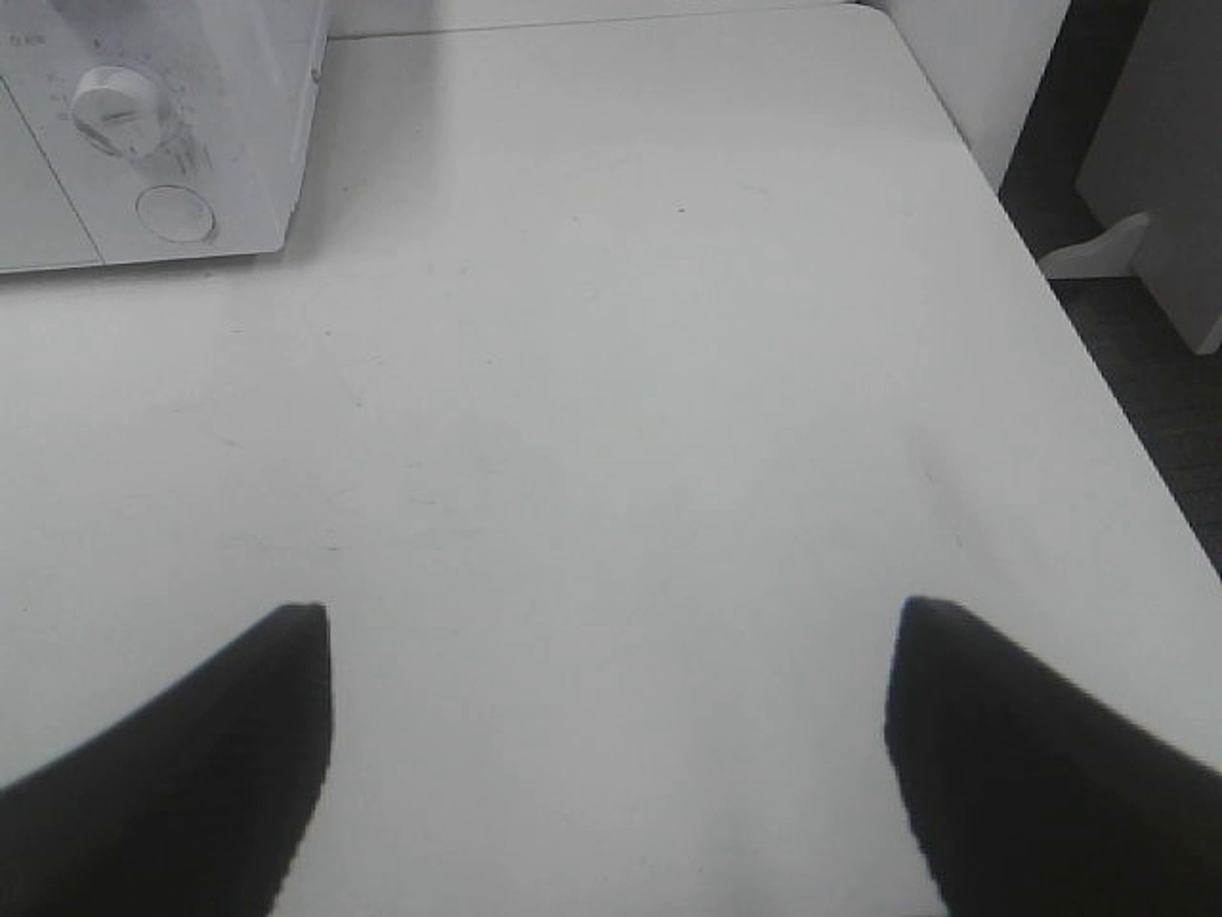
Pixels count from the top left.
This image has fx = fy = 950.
Q: The round button seen at (172, 211) — how wide is it in reality, in centimetres? Round it. Return JSON.
A: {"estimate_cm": 4}
